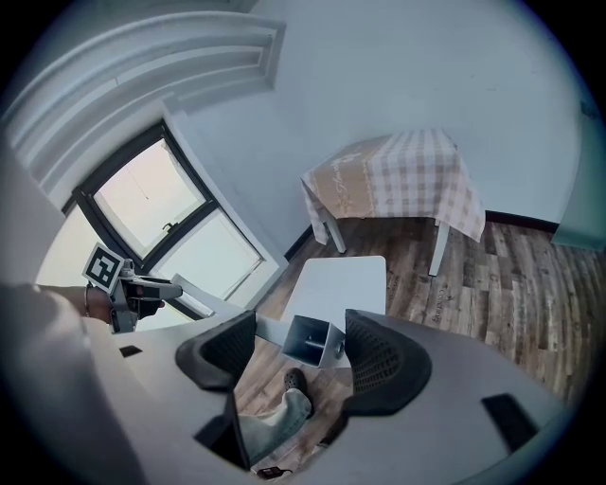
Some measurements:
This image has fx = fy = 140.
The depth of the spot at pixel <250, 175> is 43.7 in.
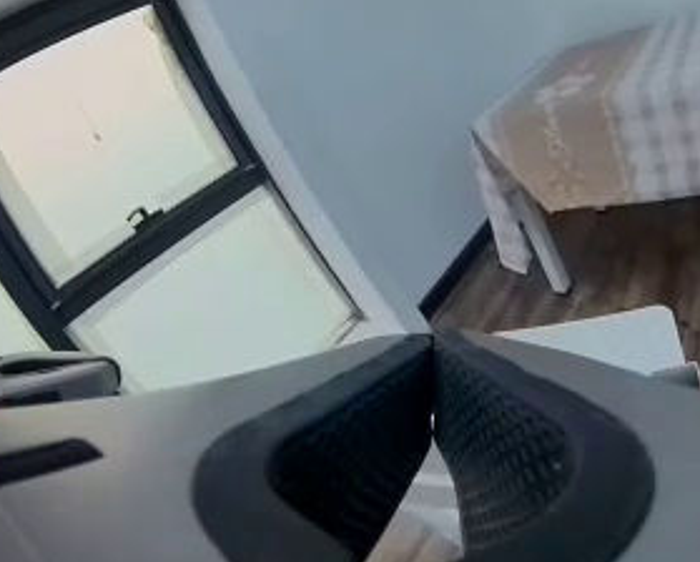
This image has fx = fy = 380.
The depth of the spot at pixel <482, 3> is 48.8 in.
